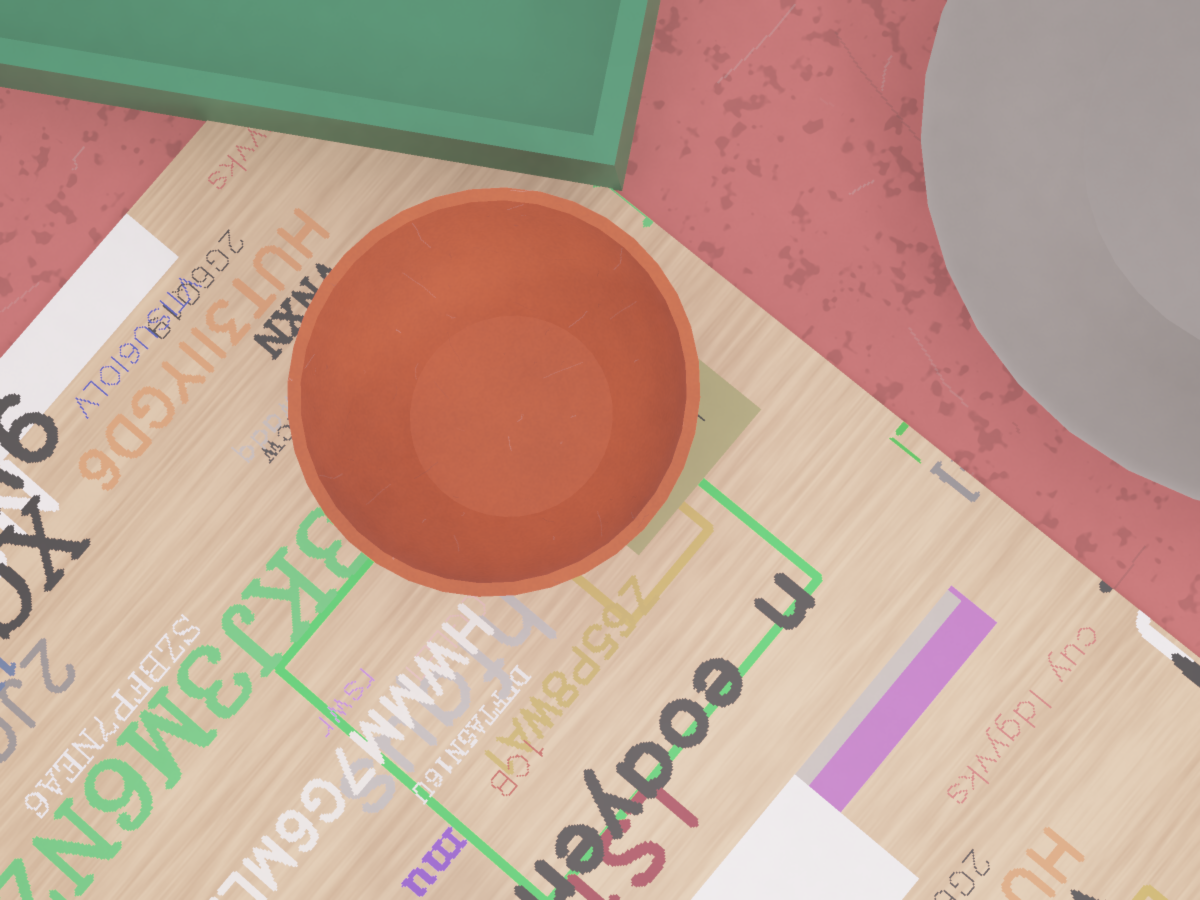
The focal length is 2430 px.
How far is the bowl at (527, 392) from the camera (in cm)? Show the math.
Real size ≈ 9.2 cm
Endpoints: (288, 392), (699, 392)
Size in the image = 699 - 288 = 411 px
Depth = focal length · real size / size in the image = 2430 · 9.2 / 411 = 54.4 cm
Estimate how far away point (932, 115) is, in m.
0.56
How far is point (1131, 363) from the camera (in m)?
0.56
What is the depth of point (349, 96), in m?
0.57
